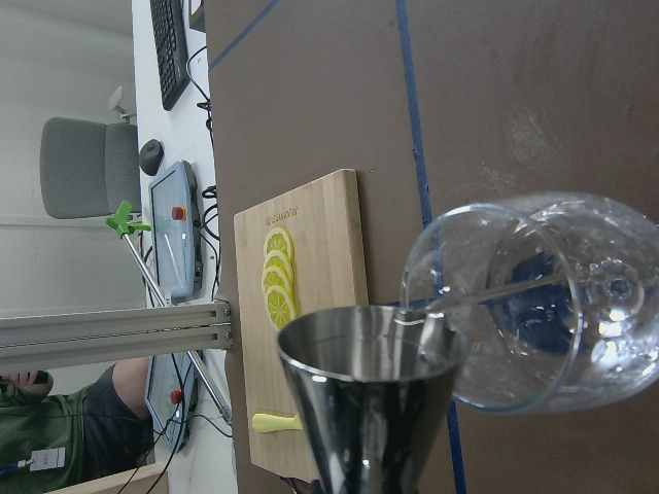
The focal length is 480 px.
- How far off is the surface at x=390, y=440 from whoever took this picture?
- 15.6 centimetres.
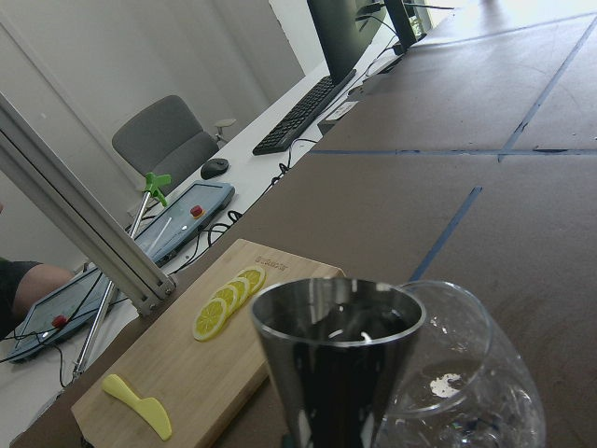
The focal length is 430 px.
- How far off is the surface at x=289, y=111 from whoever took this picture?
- 144.5 centimetres.
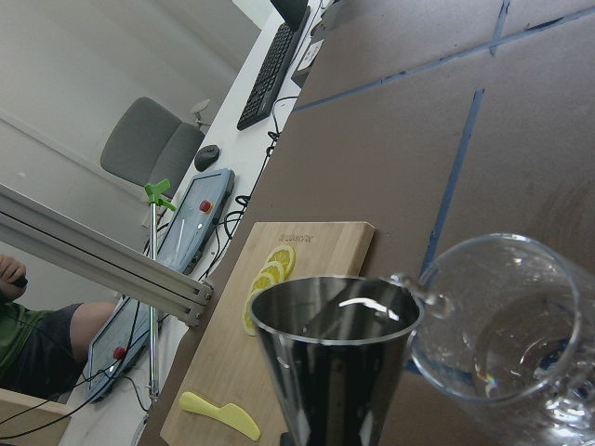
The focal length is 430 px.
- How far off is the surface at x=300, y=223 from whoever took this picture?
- 59.4 centimetres.
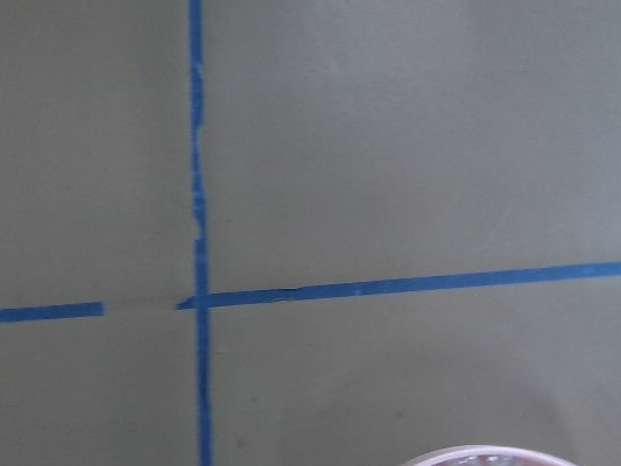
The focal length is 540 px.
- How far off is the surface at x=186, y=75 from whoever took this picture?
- 40.9 centimetres.
